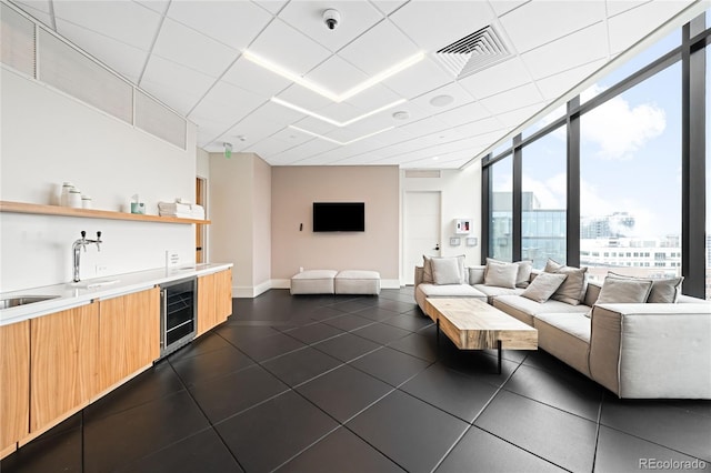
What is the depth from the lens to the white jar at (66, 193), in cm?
206.2
